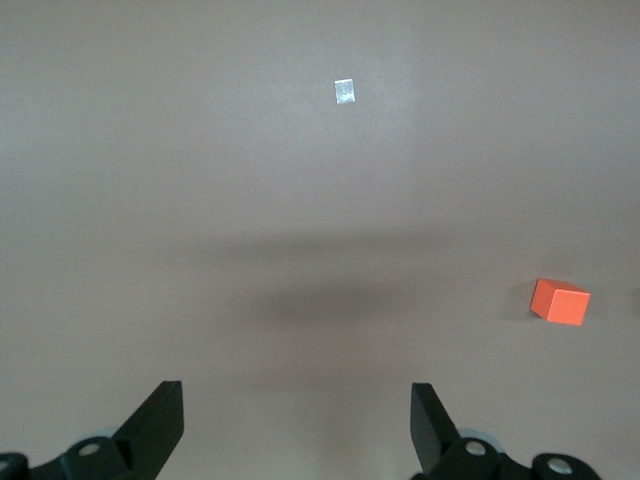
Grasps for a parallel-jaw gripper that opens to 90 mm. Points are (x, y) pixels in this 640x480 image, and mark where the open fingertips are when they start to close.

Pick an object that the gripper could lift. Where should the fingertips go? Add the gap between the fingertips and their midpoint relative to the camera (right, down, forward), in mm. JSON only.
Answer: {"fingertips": [[550, 324], [563, 273]], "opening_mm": 79, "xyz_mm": [340, 80, 559]}

